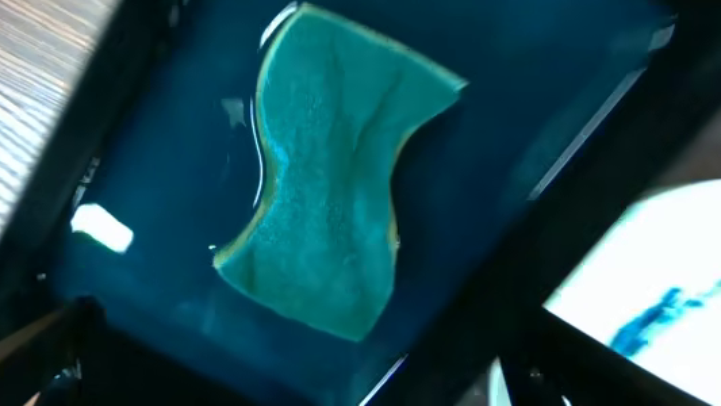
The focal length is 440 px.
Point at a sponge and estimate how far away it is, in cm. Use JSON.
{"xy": [351, 89], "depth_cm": 15.7}
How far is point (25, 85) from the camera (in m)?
0.190
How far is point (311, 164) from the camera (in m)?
0.165
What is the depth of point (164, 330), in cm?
21.5
